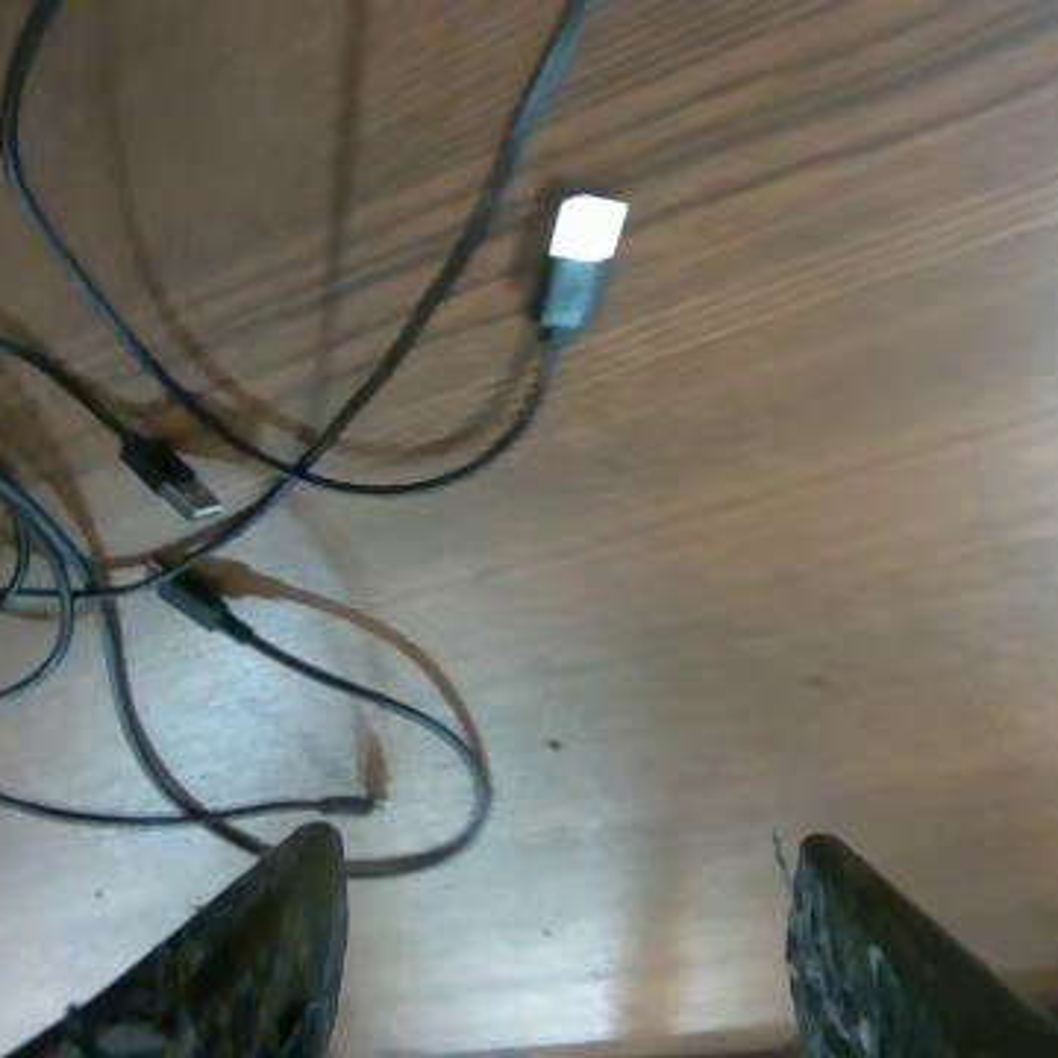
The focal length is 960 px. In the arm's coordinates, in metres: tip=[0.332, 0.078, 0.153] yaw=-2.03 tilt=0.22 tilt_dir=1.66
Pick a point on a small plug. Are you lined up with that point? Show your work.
Small plug: pixel (151, 456)
Going straight down, the gripper lands at: (705, 331)
Gap right in the image ≈ -0.157 m
Gap up in the image ≈ -0.048 m
Image right, in the arm's axes = (cos(yaw), sin(yaw)) = (cos(-2.03), sin(-2.03)) = (-0.443, -0.896)
Image up, in the arm's axes = (-sin(yaw), cos(yaw)) = (0.896, -0.443)
Move = gap right × image right + gap up × image up = -0.157 × (-0.443, -0.896) + (-0.048) × (0.896, -0.443) = (0.027, 0.162) m
Goal = tip + move = (0.332, 0.078) + (0.027, 0.162) = (0.359, 0.240) m
Distance to move = √(0.027² + 0.162²) = 0.164 m
Lined up (within 0.02 m)? 0.164 ≥ 0.02, so no
